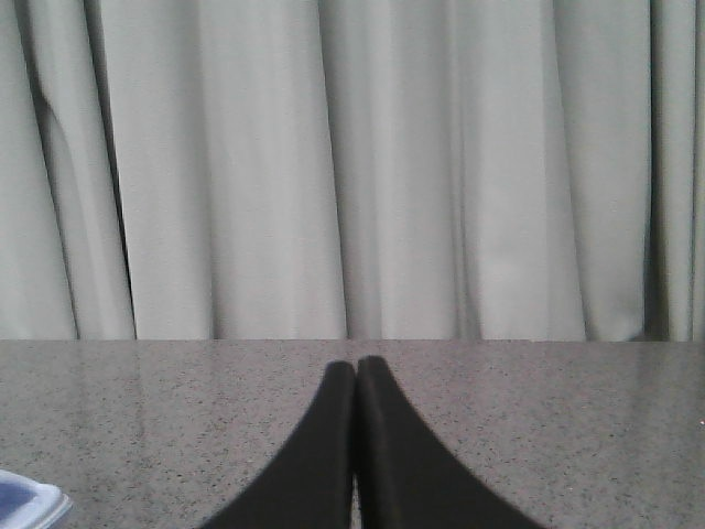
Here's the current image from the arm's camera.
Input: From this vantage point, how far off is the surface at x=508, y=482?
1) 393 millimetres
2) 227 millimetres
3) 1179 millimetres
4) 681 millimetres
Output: 1
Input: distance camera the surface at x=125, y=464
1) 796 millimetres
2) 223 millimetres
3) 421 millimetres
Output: 3
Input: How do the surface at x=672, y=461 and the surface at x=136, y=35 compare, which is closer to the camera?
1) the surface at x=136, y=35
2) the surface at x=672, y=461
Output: 2
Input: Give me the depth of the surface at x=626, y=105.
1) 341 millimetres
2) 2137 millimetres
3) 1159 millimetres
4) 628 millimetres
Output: 4
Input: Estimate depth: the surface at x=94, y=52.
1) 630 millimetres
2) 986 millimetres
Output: 1
